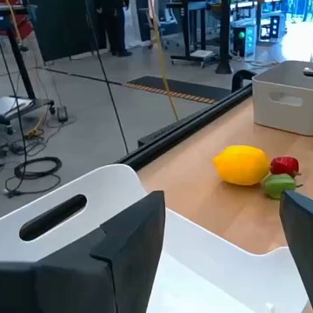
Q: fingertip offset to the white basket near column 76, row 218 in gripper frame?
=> Should be 4.6 inches to the left, 3.0 inches down and 4.5 inches forward.
